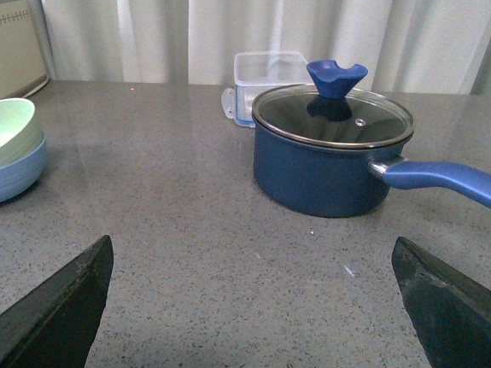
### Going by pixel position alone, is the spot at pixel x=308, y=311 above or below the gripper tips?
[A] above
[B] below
[B] below

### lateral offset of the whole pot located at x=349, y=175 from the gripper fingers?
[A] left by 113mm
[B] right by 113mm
[B] right by 113mm

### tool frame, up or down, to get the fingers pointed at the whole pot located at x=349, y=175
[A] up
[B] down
[B] down

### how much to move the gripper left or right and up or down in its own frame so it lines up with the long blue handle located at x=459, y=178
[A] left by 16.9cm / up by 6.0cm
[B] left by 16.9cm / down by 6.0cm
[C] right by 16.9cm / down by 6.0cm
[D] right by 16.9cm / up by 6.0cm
[C] right by 16.9cm / down by 6.0cm

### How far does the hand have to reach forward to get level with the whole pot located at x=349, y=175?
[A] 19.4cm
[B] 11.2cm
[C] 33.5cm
[A] 19.4cm

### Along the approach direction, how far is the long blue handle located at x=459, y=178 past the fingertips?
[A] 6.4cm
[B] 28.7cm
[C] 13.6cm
[C] 13.6cm

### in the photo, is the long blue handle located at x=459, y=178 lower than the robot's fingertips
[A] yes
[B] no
[B] no

